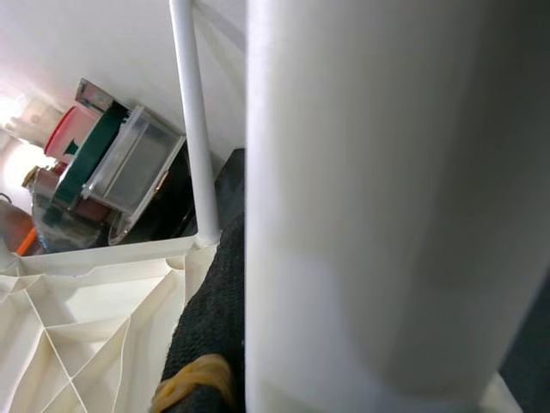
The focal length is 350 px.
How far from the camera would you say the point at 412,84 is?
2.17 inches

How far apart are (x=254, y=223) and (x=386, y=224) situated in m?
0.033

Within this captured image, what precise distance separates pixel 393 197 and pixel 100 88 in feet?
3.413

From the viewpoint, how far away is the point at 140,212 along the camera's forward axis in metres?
0.936

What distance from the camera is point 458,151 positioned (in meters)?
0.058

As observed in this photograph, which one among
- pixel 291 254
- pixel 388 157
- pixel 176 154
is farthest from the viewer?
pixel 176 154

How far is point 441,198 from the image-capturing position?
6.1 centimetres

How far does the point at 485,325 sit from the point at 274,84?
75 millimetres

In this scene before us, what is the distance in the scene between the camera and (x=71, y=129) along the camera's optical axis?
0.941 m

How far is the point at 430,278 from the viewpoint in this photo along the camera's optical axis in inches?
2.68

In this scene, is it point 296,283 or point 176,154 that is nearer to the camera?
point 296,283

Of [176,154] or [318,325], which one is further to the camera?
[176,154]

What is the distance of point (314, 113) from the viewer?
6.6 cm

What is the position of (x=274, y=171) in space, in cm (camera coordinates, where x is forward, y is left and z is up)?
(7.7, 0.0, 0.7)

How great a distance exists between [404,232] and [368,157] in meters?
0.016

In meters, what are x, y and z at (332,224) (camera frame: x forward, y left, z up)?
(0.068, -0.011, -0.004)

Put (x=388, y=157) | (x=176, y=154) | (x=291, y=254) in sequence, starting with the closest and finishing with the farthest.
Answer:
(x=388, y=157)
(x=291, y=254)
(x=176, y=154)

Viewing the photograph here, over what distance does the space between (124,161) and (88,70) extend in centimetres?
23.7

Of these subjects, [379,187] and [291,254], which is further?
[291,254]

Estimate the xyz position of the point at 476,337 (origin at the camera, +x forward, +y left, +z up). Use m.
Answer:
(0.084, -0.048, -0.032)

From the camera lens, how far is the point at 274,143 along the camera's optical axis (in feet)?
0.241

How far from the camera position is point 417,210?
0.204 feet
